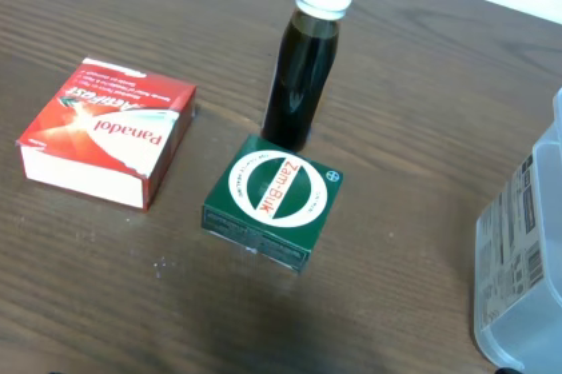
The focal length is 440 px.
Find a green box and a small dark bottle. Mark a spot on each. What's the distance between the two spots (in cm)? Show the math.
Green box: pixel (270, 201), depth ≈ 23.6 cm
Small dark bottle: pixel (311, 38), depth ≈ 23.4 cm
Gap across the image ≈ 9.1 cm
Depth gap = 23.6 − 23.4 = 0.2 cm
Straight-line distance = √(gap across the image² + depth gap²) = √(9.1² + 0.2²) = 9.1 cm
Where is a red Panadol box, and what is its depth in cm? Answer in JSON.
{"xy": [100, 139], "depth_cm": 23.4}
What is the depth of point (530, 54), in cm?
45.4
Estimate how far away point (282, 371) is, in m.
0.209
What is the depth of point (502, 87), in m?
0.403
